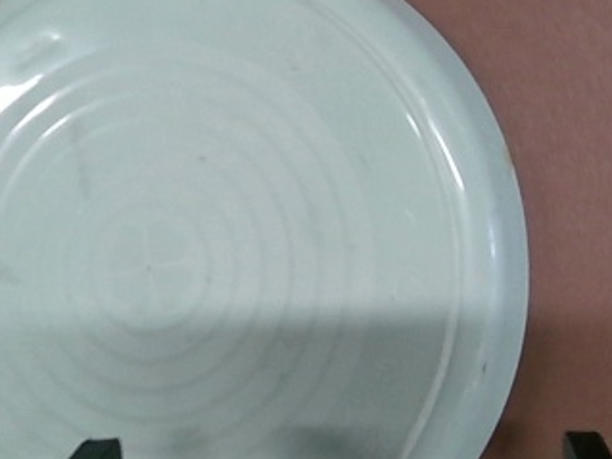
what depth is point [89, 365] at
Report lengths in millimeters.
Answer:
201
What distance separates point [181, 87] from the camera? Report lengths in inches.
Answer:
7.6
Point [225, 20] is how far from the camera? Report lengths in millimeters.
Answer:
189
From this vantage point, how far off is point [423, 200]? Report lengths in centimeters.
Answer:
17.4
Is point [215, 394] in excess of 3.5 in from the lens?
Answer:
Yes
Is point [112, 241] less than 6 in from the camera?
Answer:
No
